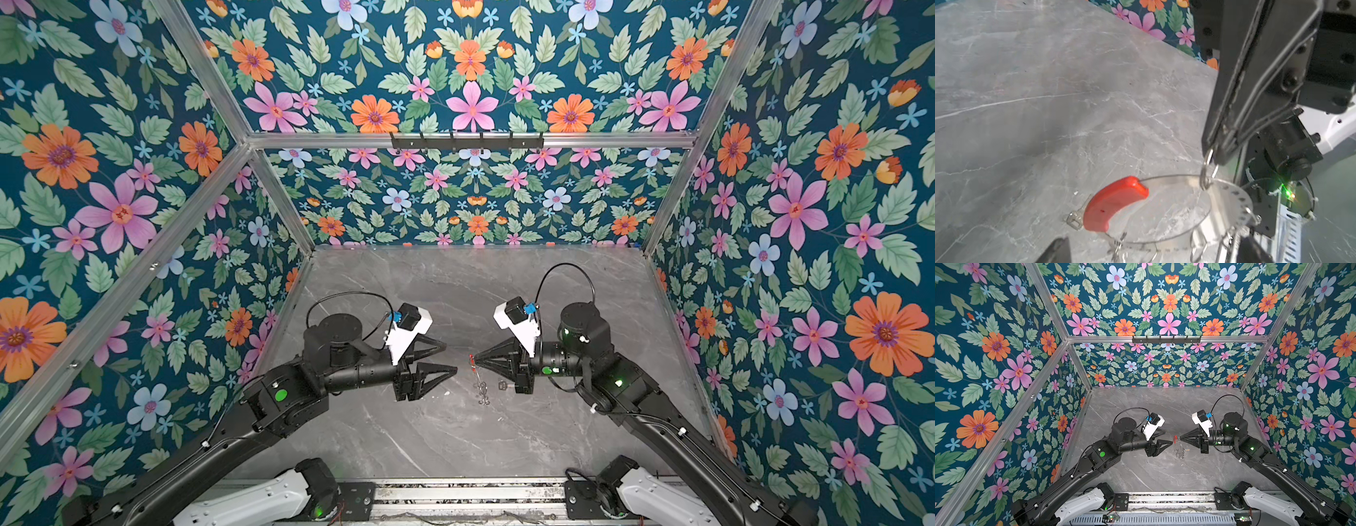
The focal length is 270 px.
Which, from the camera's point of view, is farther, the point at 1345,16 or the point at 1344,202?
the point at 1344,202

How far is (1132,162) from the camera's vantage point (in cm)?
48.1

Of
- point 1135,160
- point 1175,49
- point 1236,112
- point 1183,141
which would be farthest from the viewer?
point 1175,49

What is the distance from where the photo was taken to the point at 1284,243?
18.02 inches

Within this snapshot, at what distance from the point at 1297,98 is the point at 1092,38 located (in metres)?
0.57

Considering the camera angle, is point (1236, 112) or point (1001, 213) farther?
point (1001, 213)

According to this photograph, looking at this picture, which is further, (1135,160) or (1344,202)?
(1344,202)

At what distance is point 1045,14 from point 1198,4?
601mm

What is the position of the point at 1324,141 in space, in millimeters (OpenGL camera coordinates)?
(259, -13, -384)

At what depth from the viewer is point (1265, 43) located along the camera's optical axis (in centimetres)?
11.8

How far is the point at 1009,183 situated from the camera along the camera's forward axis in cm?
41.3

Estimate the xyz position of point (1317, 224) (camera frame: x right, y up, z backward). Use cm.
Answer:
(30.9, -15.4, -49.4)

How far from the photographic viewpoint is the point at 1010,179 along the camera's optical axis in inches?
16.42

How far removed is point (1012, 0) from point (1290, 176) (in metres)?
0.70

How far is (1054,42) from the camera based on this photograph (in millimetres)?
602

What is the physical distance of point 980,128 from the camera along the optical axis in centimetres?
44.9

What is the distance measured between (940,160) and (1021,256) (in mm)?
180

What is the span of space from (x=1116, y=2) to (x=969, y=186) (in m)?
0.59

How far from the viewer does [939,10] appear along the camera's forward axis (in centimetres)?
57.1

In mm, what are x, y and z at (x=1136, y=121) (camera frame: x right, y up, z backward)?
(-17, 21, -533)

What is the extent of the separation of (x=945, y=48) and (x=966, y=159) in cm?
24.7

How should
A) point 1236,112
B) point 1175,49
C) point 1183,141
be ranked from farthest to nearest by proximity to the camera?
point 1175,49 → point 1183,141 → point 1236,112

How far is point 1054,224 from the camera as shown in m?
0.40
